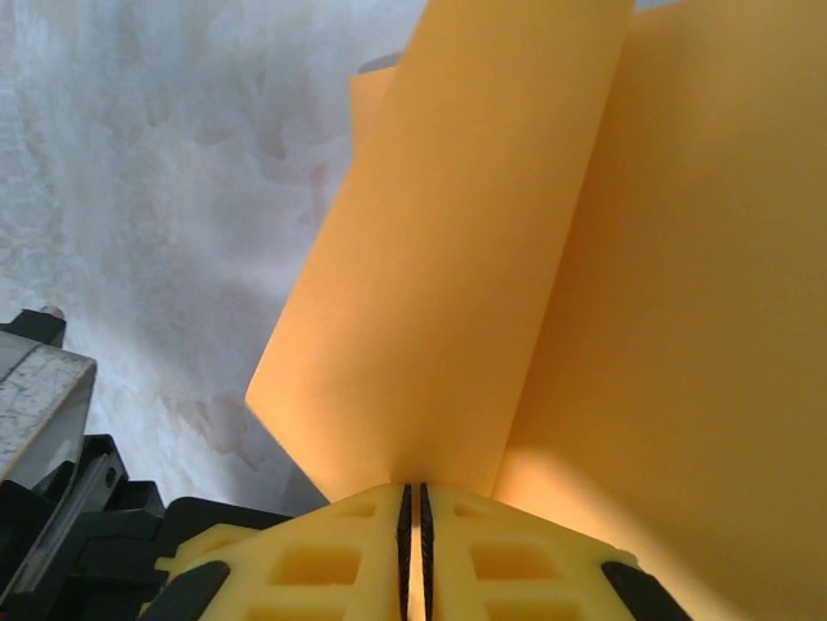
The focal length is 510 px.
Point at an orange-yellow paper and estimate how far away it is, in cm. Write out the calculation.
Location: (389, 378)
Edge pixels: (332, 206), (554, 272)
Span in pixels = √((554 - 332)² + (272 - 206)²) = 232 px
True span ≈ 4.0 cm
Distance = focal length · true span / span in pixels = 510 · 4.0 / 232 = 8.8 cm
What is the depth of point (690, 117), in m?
0.074
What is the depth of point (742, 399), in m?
0.076
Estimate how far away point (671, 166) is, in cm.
7.7
